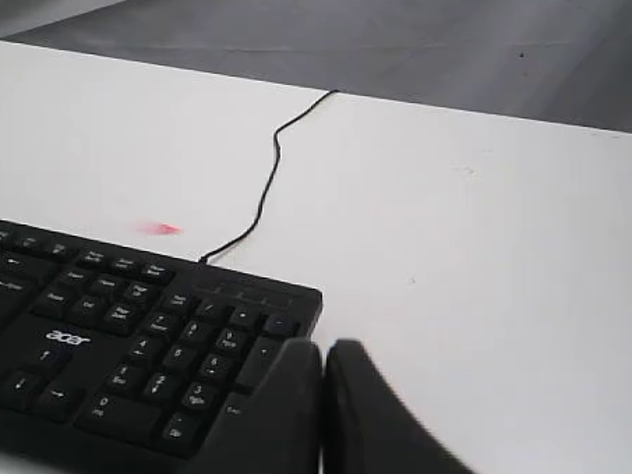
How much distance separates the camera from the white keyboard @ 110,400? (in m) no white keyboard in this image
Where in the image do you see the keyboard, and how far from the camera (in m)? 52,331, 0.35 meters
